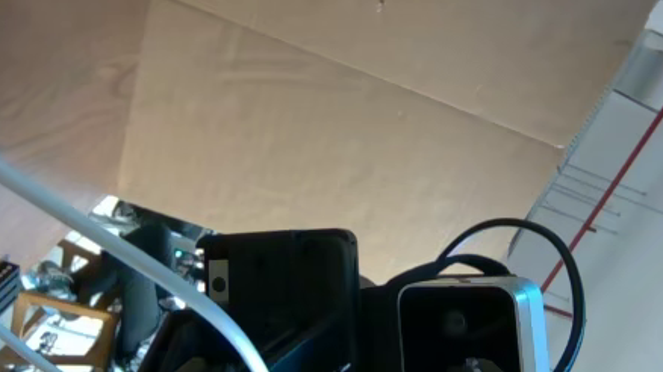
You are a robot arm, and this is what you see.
farther from viewpoint the point at x=529, y=41 vs the point at x=114, y=289: The point at x=114, y=289
the point at x=76, y=76 camera distance: 68.1cm
the point at x=619, y=38 camera distance: 79.6cm
Euclidean distance the point at x=146, y=304 to the point at x=114, y=289: 14.4cm
distance from camera to the point at x=2, y=285: 62.3cm
farther of the point at x=286, y=123 and the point at x=146, y=304: The point at x=146, y=304
real distance the point at x=529, y=41 to the point at x=76, y=76: 69.0cm
